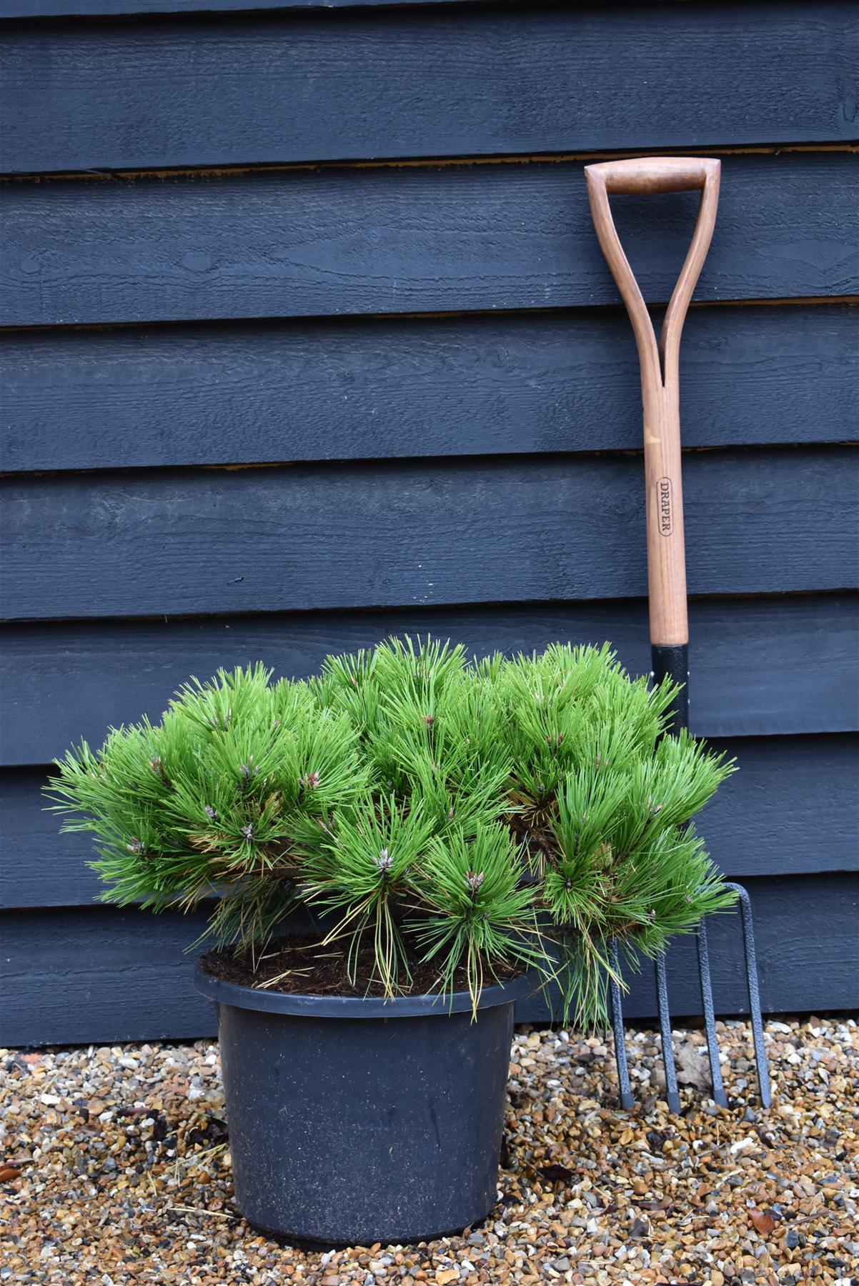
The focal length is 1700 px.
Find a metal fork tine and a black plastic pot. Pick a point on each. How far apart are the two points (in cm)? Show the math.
Metal fork tine: pixel (754, 992), depth ≈ 188.1 cm
Black plastic pot: pixel (363, 1109), depth ≈ 153.5 cm
Offset in the image plane ≈ 42.2 cm
Depth offset = 188.1 − 153.5 = 34.6 cm
Straight-line distance = √(offset in the image plane² + depth offset²) = √(42.2² + 34.6²) = 54.6 cm
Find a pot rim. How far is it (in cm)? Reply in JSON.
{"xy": [359, 1001], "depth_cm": 150.0}
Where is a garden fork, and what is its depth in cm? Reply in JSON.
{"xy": [669, 543], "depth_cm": 183.8}
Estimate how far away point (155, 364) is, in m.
1.94
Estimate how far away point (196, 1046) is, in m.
2.02
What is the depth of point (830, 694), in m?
1.99
